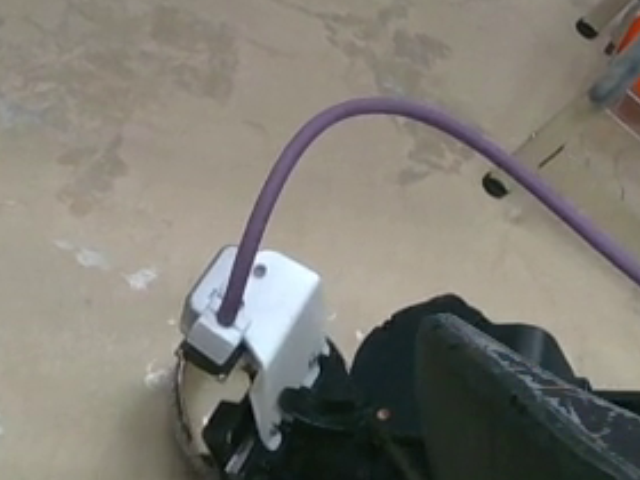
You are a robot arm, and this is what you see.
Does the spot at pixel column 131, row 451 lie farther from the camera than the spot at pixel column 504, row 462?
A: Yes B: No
A: Yes
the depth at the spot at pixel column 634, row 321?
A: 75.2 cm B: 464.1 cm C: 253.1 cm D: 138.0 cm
A: 75.2 cm
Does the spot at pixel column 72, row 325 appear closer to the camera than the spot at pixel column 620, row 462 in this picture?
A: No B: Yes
A: No
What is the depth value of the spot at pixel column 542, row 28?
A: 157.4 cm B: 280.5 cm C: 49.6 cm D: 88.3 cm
D: 88.3 cm
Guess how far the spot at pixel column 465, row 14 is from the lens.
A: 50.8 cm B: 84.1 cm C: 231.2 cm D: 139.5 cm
B: 84.1 cm
